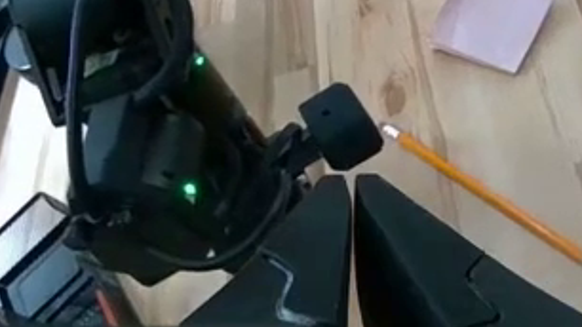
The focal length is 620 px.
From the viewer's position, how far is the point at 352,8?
0.56 metres

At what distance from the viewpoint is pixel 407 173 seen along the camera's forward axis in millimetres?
472

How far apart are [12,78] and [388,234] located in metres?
0.77

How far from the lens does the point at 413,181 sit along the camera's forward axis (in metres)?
0.47

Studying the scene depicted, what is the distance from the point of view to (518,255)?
1.361ft

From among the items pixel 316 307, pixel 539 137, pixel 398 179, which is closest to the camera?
pixel 316 307

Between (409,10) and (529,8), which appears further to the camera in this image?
(409,10)

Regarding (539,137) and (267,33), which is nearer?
(539,137)

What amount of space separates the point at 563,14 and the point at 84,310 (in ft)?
1.49

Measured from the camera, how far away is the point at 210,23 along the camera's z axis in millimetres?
640

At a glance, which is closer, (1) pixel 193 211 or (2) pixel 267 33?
(1) pixel 193 211

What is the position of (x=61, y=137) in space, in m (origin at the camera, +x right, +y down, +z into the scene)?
(-0.245, -0.028, 0.664)

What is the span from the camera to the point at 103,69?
0.28 m

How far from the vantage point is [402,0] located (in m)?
0.54

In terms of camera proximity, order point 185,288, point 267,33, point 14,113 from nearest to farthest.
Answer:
point 185,288 < point 267,33 < point 14,113

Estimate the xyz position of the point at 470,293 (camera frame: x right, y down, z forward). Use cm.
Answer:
(1.9, 1.3, 6.5)

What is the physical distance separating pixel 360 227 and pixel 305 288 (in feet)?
0.08

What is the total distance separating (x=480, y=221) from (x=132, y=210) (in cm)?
26.1

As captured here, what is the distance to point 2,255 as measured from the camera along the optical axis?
2.010 ft

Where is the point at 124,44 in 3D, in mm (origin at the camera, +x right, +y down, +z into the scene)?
(-79, -56, 289)

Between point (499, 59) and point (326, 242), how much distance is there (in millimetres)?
435

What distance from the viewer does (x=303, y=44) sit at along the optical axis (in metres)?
0.57

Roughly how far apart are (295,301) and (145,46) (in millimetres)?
246
